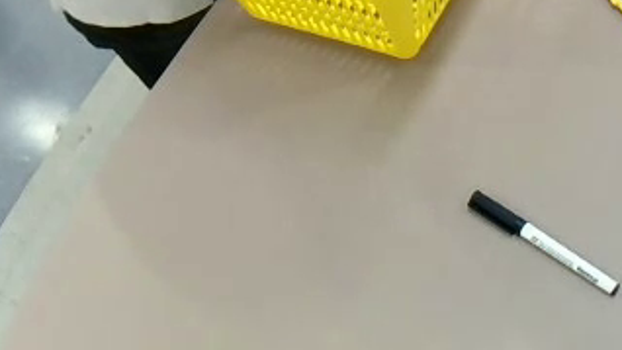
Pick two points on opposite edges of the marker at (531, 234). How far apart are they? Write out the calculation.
True size: about 13.4 cm
Edge pixels: (472, 198), (616, 288)
Apparent size = sqrt((616 - 472)^2 + (288 - 198)^2) = 170 px
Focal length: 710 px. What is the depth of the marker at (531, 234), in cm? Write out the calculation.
Depth = focal length * true size / apparent size = 710 * 13.4 / 170 = 56.0 cm
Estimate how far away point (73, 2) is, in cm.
77.1
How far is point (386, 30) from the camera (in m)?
0.570
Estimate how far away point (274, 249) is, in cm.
58.3
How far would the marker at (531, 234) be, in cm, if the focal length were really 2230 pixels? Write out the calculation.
Depth = focal length * true size / apparent size = 2230 * 13.4 / 170 = 175.8 cm
